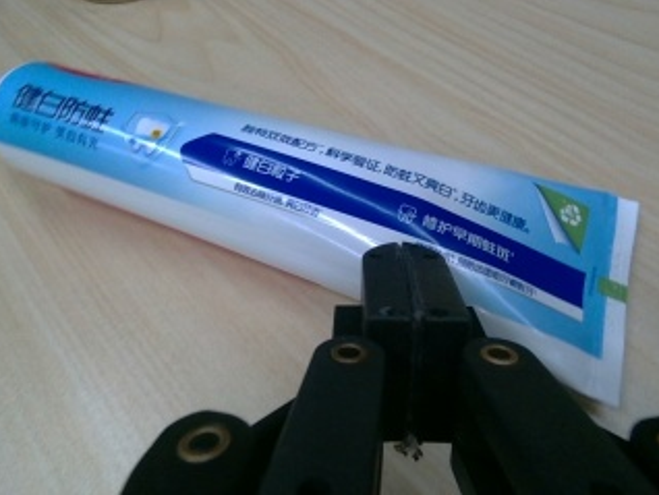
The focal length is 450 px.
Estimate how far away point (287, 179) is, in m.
0.118
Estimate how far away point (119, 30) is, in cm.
20.5
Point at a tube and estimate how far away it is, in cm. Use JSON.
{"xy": [297, 193], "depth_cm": 11.7}
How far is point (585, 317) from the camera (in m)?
0.099
